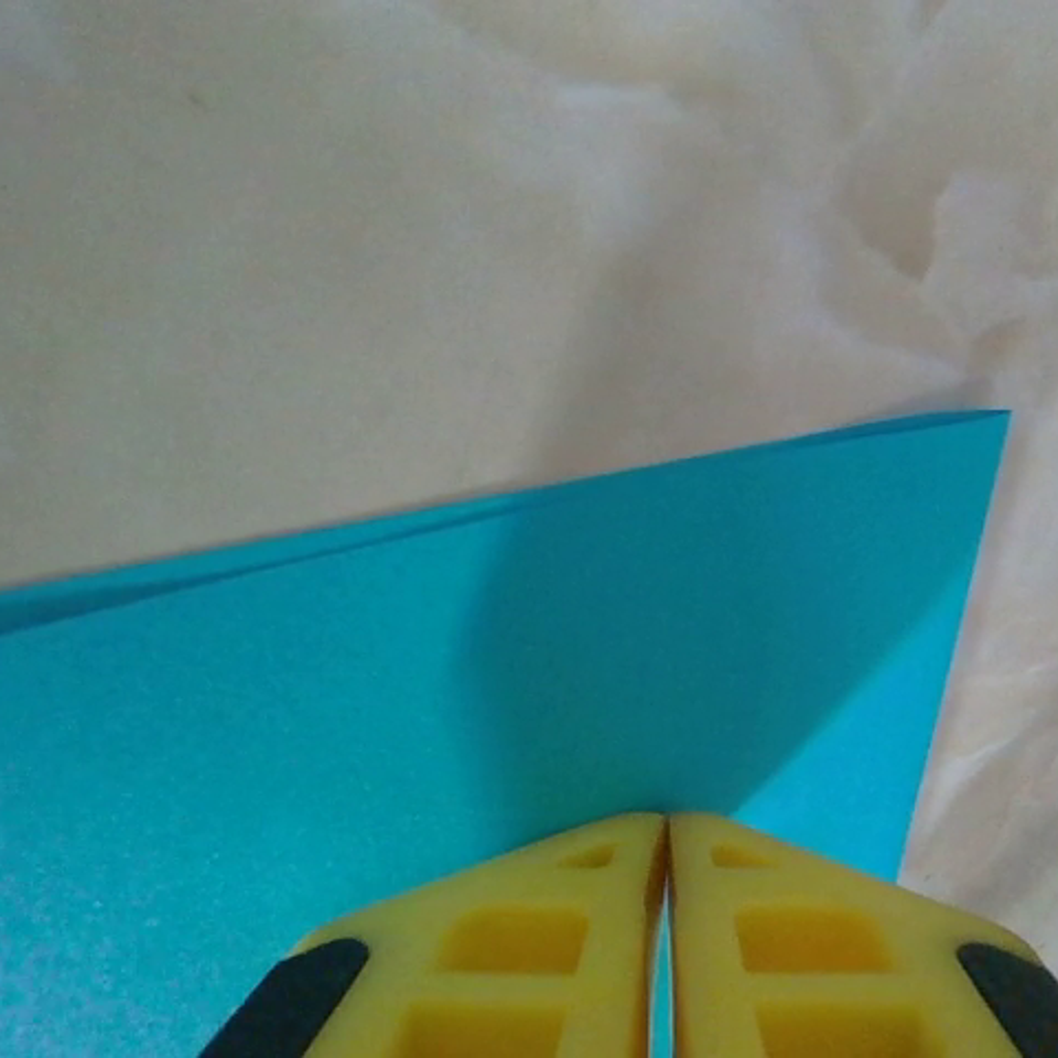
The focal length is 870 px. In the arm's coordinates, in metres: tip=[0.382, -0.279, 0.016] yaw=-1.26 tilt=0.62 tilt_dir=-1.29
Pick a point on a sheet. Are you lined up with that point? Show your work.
Sheet: at (516, 664)
Where the gripper would land, going straight down: (660, 852)
Error right in the image ≈ -0.015 m
Error up in the image ≈ 0.031 m
Image right, in the arm's axes = (cos(yaw), sin(yaw)) = (cos(-1.26), sin(-1.26)) = (0.306, -0.952)
Image up, in the arm's axes = (-sin(yaw), cos(yaw)) = (0.952, 0.306)
Move = error right × image right + error up × image up = -0.015 × (0.306, -0.952) + 0.031 × (0.952, 0.306) = (0.025, 0.024) m
New position = tip + move = (0.382, -0.279) + (0.025, 0.024) = (0.407, -0.255) m
Distance to move = √(0.025² + 0.024²) = 0.035 m
Lined up (within 0.02 m)? 0.035 ≥ 0.02, so no
